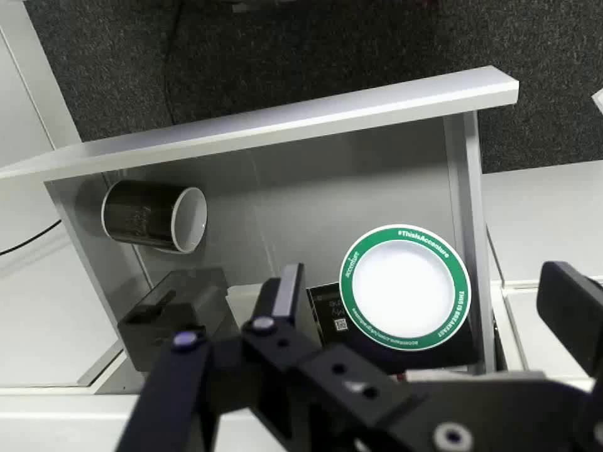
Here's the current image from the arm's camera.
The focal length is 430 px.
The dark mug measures 8.3 cm across.
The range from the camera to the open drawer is 54.9 cm.
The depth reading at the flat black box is 61.8 cm.
